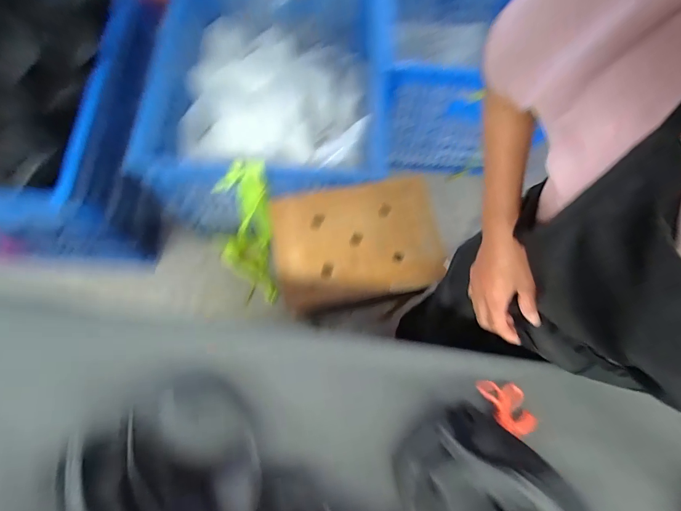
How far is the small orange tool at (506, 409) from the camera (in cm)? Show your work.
Edge pixels: (488, 380), (522, 436)
True size across the line of sight ~ 7.7 cm
Apparent size = sqrt((522 - 488)**2 + (436 - 380)**2) = 66 px
Focal length ~ 350 px
Depth = focal length * true size / apparent size = 350 * 7.7 / 66 = 40.8 cm
